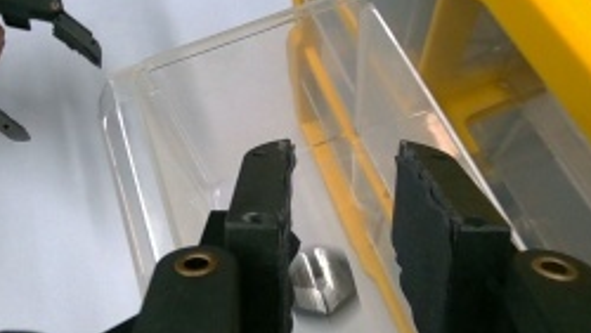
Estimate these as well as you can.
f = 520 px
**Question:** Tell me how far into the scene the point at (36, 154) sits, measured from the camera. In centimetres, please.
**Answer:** about 45.5 cm

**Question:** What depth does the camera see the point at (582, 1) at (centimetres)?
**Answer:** about 11.1 cm

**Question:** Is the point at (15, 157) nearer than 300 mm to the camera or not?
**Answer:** no

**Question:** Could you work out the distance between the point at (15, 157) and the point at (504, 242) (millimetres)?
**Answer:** about 473 mm

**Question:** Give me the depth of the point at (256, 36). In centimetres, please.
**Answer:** about 14.3 cm

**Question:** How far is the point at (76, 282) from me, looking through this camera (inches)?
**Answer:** about 16.0 in

